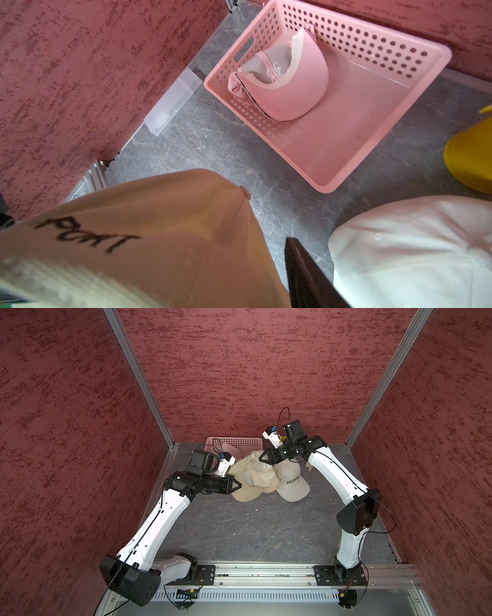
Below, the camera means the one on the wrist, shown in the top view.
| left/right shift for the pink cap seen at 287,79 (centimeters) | right by 10 |
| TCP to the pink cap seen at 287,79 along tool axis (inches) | 14 |
